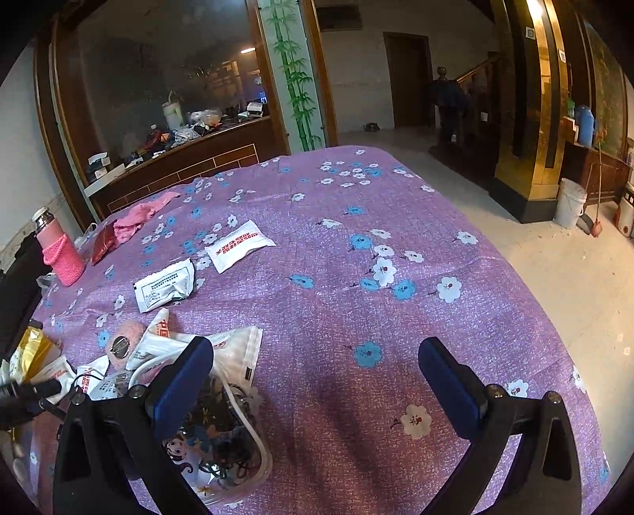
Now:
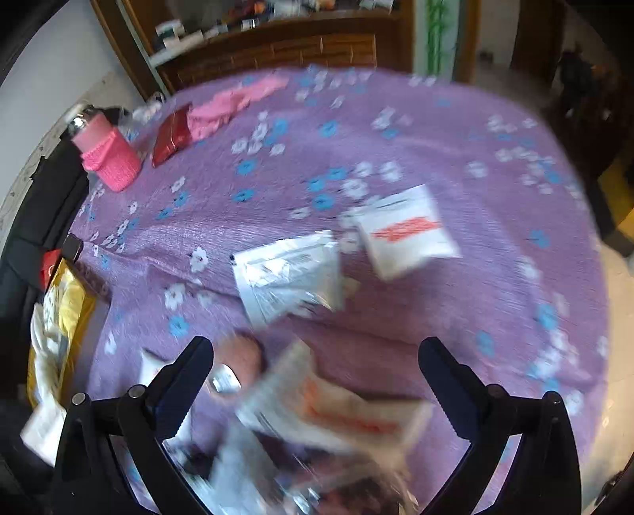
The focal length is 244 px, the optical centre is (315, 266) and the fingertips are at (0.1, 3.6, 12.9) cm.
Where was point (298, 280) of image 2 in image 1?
[170, 287]
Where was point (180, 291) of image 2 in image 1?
[105, 316]
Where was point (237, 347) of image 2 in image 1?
[130, 325]
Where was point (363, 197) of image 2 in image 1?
[214, 241]
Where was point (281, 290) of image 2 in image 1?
[159, 294]
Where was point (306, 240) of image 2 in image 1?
[175, 267]
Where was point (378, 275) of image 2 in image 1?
[217, 272]
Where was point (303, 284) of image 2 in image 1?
[172, 288]
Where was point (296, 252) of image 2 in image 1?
[169, 274]
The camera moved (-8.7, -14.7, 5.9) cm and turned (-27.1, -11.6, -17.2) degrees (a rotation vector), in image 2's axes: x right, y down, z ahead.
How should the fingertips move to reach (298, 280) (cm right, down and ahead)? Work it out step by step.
Same point in image 1: (170, 287)
Lens distortion: significant, but it mostly cancels in the depth
Corrected for the turn = (170, 287) rotated by (27.1, 11.6, 17.2) degrees = (236, 133)
Disparity in y = 133 - 280 = -147 px
Pixels from centre = 133 - 266 = -133 px
Depth = (focal length * move down - pixels from centre * move ahead) / disparity = (244 * (-14.7) - (-133) * 5.9) / (-147) = (-3586.8 - (-784.7)) / (-147) = -2802.1 / (-147) = 19.1 cm
Right of the camera = (x - centre x) * depth / focal length = (298 - 315) * 19.1 / 244 = -1.3 cm
Down from the camera = (y - centre y) * depth / focal length = (280 - 266) * 19.1 / 244 = 1.1 cm
From the fingertips = (right, down, depth) - fingertips = (-1.3, 1.1, 19.1) - (0.1, 3.6, 12.9) = (-1.4, -2.5, 6.2) cm
Is that point where the fingertips would close? no
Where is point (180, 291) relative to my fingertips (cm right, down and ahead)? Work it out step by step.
Same point in image 1: (105, 316)
Lens distortion: significant, but it mostly cancels in the depth
Corrected for the turn = (105, 316) rotated by (27.1, 11.6, 17.2) degrees = (180, 147)
Disparity in y = 147 - 291 = -144 px
Pixels from centre = 147 - 266 = -119 px
Depth = (focal length * move down - pixels from centre * move ahead) / disparity = (244 * (-14.7) - (-119) * 5.9) / (-144) = (-3586.8 - (-702.1)) / (-144) = -2884.7 / (-144) = 20.0 cm
Right of the camera ≈ -12.4 cm
Down from the camera ≈ 2.4 cm
From the fingertips = (right, down, depth) - fingertips = (-12.4, 2.4, 20.0) - (0.1, 3.6, 12.9) = (-12.5, -1.2, 7.1) cm
Is that point where the fingertips would close? no
